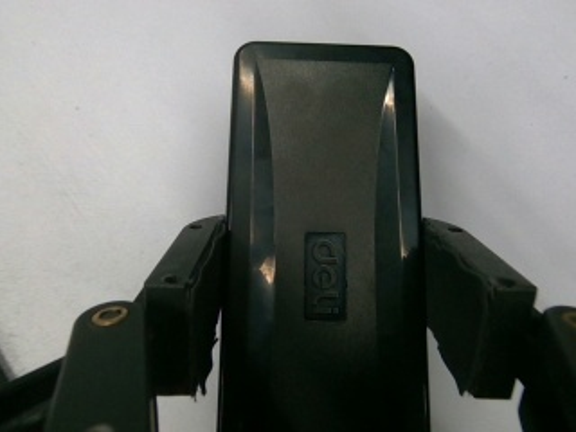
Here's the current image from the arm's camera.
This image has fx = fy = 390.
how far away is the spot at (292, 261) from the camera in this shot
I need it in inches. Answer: roughly 3.2 inches
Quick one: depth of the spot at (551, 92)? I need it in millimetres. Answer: roughly 144 millimetres
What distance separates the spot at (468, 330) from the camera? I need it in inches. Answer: roughly 2.7 inches
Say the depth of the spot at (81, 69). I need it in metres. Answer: roughly 0.149 metres
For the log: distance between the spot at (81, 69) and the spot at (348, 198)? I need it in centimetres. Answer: roughly 12.5 centimetres
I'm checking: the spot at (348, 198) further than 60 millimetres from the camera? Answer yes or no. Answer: yes
